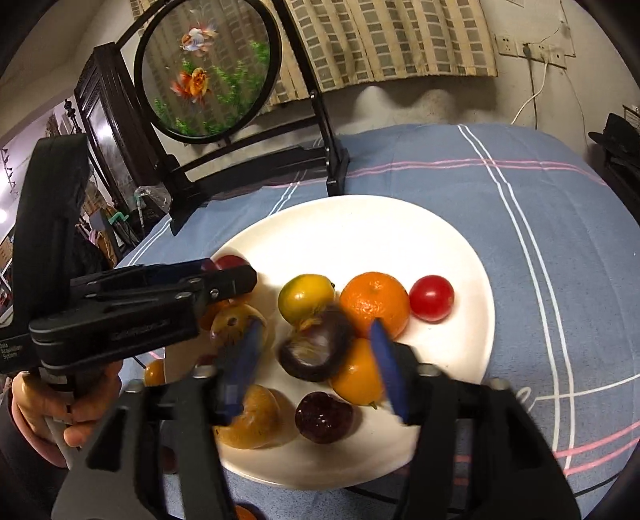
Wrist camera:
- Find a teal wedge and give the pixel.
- I don't see the teal wedge anywhere in the frame.
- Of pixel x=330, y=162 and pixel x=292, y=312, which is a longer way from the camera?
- I think pixel x=330, y=162.
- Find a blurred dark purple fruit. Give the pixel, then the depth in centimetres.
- x=316, y=348, 10.0 centimetres
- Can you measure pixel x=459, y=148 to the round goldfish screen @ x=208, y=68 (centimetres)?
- ~41.4 centimetres
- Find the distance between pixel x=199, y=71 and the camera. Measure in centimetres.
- I'd say 27.6 centimetres.
